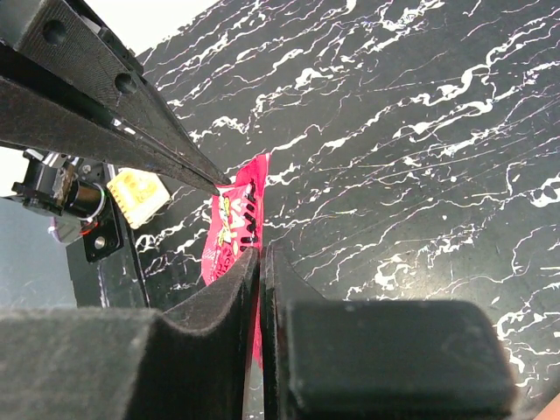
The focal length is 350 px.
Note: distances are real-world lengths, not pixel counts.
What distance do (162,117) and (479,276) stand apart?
0.363m

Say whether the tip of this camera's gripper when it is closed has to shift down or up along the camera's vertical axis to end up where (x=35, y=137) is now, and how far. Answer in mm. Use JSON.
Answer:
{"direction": "up", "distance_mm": 45}

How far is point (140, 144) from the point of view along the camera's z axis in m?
0.161

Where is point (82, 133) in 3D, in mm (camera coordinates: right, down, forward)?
(-82, -33, 141)

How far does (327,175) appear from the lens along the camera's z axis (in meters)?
0.464

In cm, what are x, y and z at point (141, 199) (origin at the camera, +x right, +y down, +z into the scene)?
(-22.2, -2.1, 54.7)

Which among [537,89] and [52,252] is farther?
[52,252]

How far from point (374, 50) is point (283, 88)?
0.144m

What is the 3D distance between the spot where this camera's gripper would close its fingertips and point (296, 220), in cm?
31.3

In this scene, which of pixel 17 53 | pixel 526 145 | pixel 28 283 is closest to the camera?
pixel 17 53

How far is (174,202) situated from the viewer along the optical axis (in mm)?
536

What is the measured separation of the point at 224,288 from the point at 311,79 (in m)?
0.480

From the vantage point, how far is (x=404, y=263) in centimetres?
40.1

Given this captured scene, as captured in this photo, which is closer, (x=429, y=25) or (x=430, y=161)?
(x=430, y=161)

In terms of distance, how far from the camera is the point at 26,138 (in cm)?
12.6

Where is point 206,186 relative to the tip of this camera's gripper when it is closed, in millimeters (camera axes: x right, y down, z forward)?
(-33, -32, 43)

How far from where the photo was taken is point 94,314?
0.107ft

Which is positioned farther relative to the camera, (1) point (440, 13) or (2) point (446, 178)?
(1) point (440, 13)

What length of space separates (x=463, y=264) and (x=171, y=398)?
40.1 centimetres

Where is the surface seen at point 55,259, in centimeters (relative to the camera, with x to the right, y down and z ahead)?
(-38.8, 8.0, 58.7)

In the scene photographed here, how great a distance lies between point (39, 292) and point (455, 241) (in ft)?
2.114

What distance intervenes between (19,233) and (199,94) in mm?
428

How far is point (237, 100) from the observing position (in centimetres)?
55.0

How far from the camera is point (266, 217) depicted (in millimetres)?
477

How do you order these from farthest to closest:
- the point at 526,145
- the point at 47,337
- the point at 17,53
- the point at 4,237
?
the point at 4,237, the point at 526,145, the point at 17,53, the point at 47,337

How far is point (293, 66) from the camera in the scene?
53.2 cm

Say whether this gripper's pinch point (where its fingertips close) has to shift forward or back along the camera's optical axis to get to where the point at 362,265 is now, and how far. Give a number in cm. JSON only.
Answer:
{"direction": "forward", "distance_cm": 26.7}
